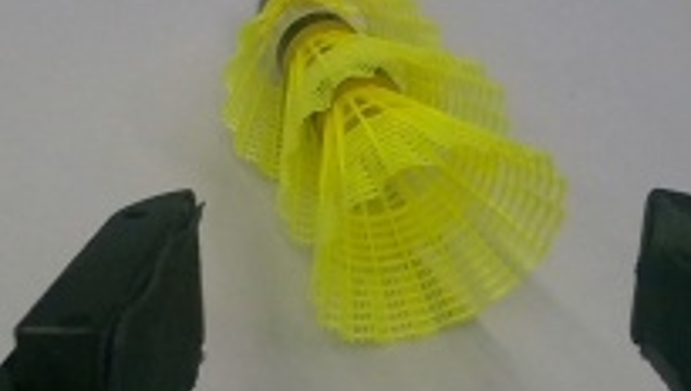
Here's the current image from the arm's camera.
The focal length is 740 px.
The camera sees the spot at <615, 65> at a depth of 30 centimeters.
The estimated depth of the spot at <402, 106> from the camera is 18 centimeters.
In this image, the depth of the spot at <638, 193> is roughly 25 centimeters.
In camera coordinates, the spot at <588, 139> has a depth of 26 centimeters.
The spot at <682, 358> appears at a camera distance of 9 centimeters.
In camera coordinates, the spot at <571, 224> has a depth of 23 centimeters.
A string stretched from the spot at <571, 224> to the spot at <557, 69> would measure 8 centimeters.
